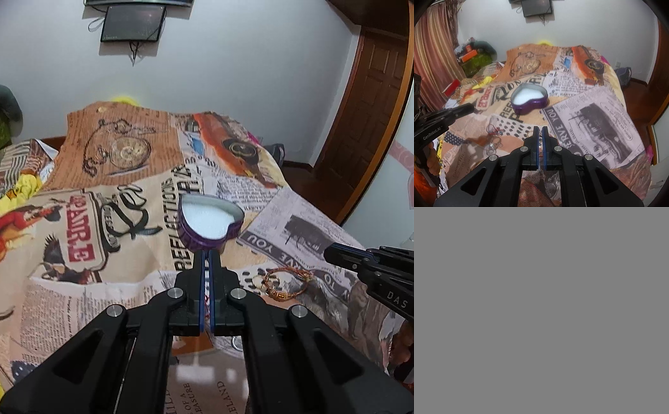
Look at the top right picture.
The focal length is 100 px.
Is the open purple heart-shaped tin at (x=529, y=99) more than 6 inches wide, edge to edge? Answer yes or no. No
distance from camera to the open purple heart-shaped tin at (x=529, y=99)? 9 inches
